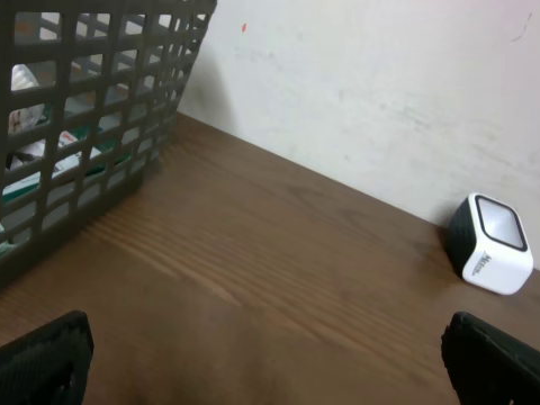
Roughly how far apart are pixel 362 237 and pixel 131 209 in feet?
0.980

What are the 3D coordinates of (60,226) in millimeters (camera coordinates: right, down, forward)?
(-165, 19, 284)

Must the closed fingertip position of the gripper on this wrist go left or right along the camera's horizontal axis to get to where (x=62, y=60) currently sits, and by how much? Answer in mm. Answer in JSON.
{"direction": "left", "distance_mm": 105}

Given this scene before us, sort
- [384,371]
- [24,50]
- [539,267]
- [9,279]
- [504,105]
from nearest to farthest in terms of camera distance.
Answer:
1. [24,50]
2. [9,279]
3. [384,371]
4. [504,105]
5. [539,267]

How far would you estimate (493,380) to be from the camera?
0.250ft

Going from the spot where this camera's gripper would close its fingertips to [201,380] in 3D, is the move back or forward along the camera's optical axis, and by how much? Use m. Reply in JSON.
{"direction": "forward", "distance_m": 0.161}

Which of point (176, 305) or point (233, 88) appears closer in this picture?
point (176, 305)

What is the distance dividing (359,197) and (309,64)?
0.225 metres

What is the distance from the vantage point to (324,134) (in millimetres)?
600

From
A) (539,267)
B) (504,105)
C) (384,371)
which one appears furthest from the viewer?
(539,267)

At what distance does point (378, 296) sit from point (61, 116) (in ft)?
1.138

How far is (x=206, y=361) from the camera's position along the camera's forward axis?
26.9 centimetres

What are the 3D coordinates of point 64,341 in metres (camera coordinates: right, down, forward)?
(-0.048, 0.032, 0.084)

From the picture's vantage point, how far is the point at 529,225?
0.595 meters

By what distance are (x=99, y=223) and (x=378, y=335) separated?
0.290 metres

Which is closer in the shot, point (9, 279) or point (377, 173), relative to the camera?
point (9, 279)

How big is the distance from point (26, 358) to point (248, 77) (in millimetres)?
565

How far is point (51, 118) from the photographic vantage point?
0.667ft

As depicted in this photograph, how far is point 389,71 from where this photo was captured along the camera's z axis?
540mm

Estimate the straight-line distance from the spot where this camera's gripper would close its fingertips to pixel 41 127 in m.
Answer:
0.178

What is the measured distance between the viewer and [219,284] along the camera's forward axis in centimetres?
33.8

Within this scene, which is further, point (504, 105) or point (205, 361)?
point (504, 105)

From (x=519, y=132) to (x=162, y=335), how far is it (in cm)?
56.1

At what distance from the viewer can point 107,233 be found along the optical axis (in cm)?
34.0

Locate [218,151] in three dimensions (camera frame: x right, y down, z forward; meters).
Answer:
(-0.079, -0.079, 0.564)

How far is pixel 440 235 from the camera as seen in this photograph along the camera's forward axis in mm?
595

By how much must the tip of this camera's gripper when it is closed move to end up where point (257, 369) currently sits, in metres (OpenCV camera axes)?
(-0.009, 0.094, 0.184)
